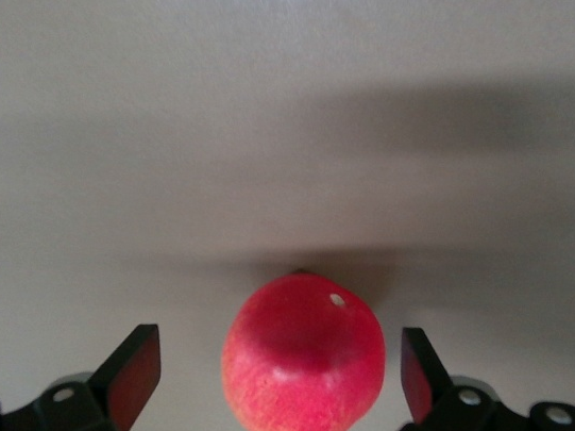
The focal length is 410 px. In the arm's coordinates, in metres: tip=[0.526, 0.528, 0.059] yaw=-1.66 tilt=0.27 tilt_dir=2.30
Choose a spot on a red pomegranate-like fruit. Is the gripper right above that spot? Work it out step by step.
Red pomegranate-like fruit: pixel (303, 366)
Spot straight below the gripper: (292, 312)
Gap right in the image ≈ 0.007 m
Gap up in the image ≈ -0.015 m
Image right, in the arm's axes = (cos(yaw), sin(yaw)) = (cos(-1.66), sin(-1.66)) = (-0.089, -0.996)
Image up, in the arm's axes = (-sin(yaw), cos(yaw)) = (0.996, -0.089)
Move = gap right · image right + gap up · image up = 0.007 · (-0.089, -0.996) + (-0.015) · (0.996, -0.089) = (-0.016, -0.006) m
New position = tip + move = (0.526, 0.528) + (-0.016, -0.006) = (0.510, 0.522) m
Length of the move = √((-0.016)² + (-0.006)²) = 0.017 m
Lined up (within 0.02 m)? 0.017 < 0.02, so yes
